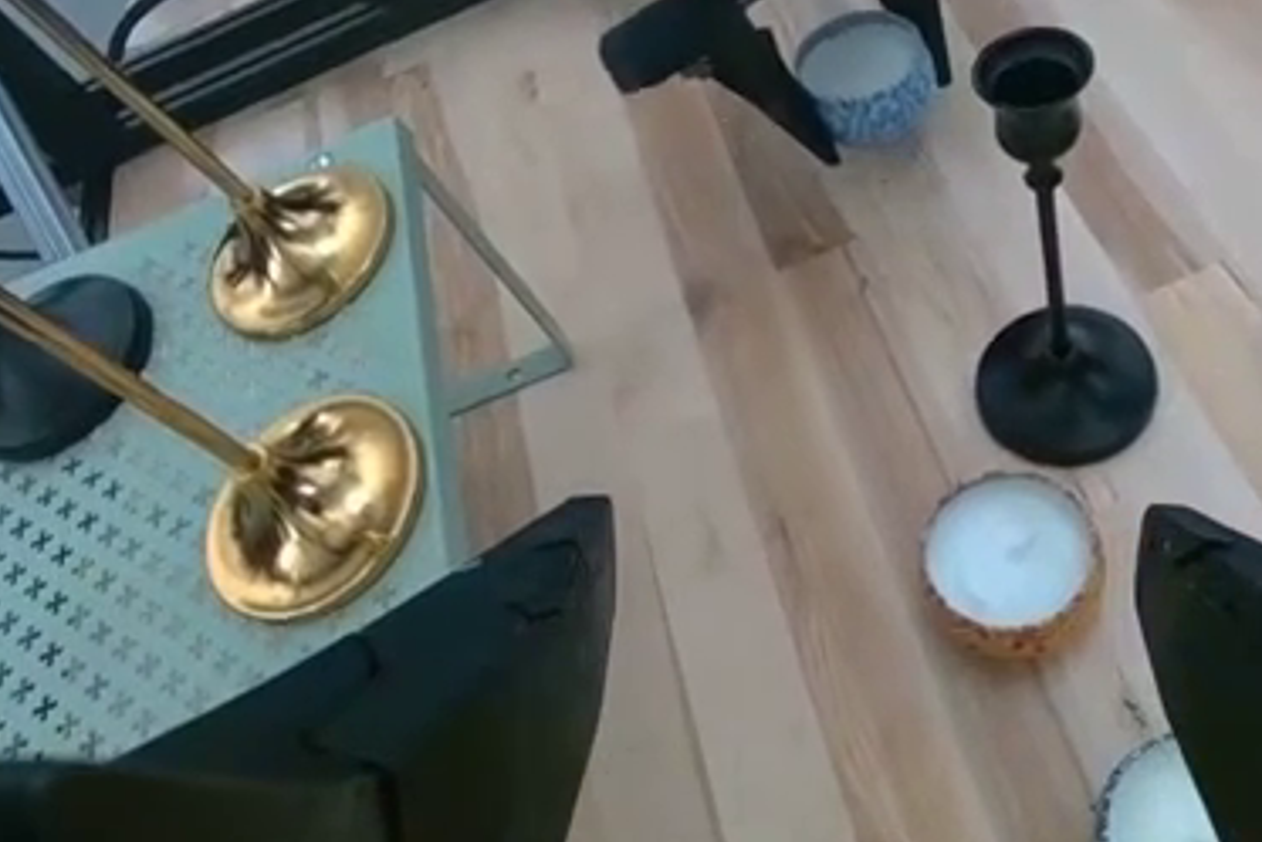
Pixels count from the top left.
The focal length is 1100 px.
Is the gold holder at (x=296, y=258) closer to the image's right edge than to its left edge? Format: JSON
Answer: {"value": "no"}
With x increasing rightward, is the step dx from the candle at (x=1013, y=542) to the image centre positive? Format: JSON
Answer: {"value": "no"}
